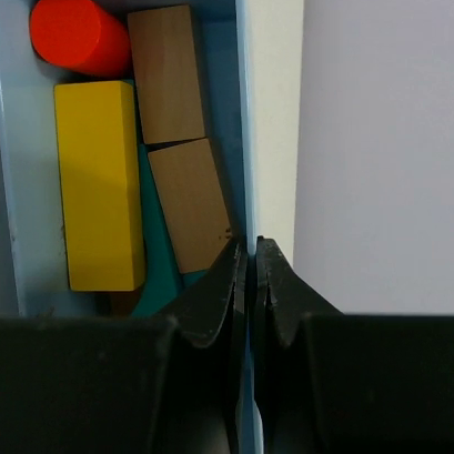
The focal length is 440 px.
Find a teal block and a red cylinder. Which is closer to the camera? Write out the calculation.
Teal block: at (161, 288), depth ≈ 16.0 cm
Red cylinder: at (80, 38), depth ≈ 13.4 cm
Depths: 13.4 < 16.0
Closer: red cylinder
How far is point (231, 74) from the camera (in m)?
0.16
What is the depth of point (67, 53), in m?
0.13
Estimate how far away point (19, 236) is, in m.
0.13
